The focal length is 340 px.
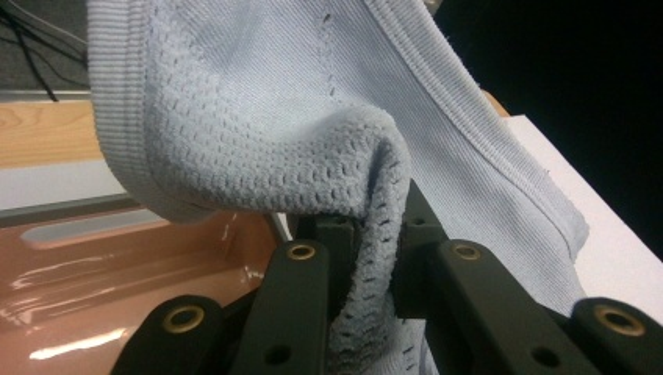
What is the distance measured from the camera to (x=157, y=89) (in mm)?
82

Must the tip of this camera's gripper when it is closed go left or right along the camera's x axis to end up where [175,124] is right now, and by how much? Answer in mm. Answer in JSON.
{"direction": "left", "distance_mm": 48}

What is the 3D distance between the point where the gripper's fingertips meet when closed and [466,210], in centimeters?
5.3

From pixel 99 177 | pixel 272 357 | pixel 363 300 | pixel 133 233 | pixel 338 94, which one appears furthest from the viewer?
pixel 99 177

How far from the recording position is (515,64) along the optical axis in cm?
127.0

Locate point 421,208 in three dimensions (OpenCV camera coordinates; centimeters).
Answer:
(2.4, 0.5, 9.0)

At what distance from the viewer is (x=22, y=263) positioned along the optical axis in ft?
0.658

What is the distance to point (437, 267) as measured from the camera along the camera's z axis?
0.073 metres

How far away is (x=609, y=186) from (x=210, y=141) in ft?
4.246

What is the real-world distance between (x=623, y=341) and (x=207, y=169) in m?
0.089

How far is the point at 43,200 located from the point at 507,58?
4.788 ft

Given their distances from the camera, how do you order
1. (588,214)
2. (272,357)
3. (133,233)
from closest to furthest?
(272,357), (133,233), (588,214)

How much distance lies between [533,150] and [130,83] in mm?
648

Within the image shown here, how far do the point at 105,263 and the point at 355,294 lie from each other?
22.6 cm

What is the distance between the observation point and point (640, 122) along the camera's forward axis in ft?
3.177

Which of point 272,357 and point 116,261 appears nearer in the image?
point 272,357

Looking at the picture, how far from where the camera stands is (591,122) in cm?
106.8

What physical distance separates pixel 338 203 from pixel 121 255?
0.218 m

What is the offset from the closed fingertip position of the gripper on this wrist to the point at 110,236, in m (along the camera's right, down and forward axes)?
(-0.153, 0.024, 0.105)

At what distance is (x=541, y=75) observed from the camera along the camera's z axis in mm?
1191

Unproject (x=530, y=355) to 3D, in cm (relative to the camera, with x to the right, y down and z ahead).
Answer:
(2.8, 2.4, 4.8)

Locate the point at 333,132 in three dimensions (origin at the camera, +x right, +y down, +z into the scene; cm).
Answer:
(0.1, -1.4, 8.5)

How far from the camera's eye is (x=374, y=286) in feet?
0.270

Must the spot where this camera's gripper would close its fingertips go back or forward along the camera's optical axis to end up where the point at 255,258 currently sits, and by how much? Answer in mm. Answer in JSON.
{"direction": "forward", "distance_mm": 153}

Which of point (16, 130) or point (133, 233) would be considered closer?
point (133, 233)

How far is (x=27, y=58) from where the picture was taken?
1084mm

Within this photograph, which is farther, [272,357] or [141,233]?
[141,233]
